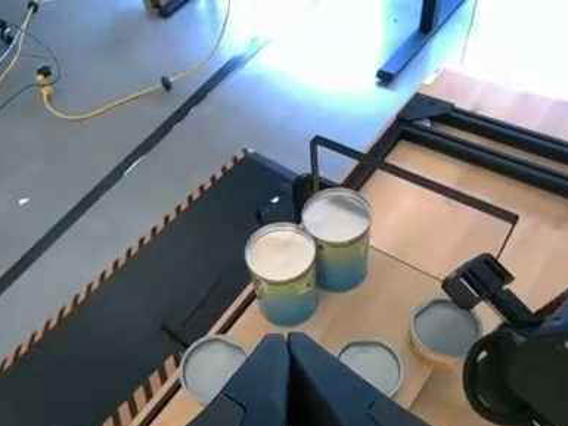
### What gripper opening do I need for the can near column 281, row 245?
6.1 cm

